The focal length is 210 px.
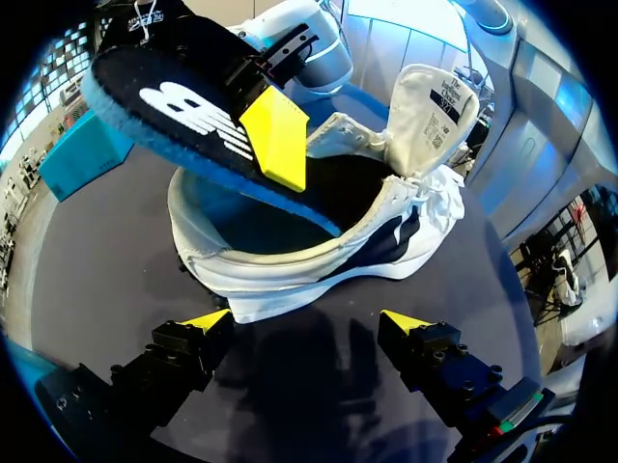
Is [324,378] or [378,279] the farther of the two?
[378,279]

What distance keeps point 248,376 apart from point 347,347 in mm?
87

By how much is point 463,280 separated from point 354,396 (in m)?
0.178

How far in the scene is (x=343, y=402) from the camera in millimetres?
125

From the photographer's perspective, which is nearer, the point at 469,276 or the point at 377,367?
the point at 377,367

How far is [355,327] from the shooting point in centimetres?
16.2

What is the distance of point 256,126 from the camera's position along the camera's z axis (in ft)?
0.216

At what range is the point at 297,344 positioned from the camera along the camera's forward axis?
15.2 cm

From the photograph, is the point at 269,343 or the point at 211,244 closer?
the point at 211,244

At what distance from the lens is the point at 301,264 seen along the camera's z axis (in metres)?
0.102

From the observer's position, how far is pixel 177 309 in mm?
157

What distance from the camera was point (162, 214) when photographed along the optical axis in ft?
0.701

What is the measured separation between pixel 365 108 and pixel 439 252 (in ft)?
1.247

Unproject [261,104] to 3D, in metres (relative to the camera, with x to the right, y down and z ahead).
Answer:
(-0.018, -0.052, 0.067)

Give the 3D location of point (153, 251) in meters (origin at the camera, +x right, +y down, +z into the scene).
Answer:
(-0.178, 0.017, 0.186)

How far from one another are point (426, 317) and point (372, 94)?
8.226 ft

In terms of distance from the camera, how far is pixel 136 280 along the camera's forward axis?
165 mm
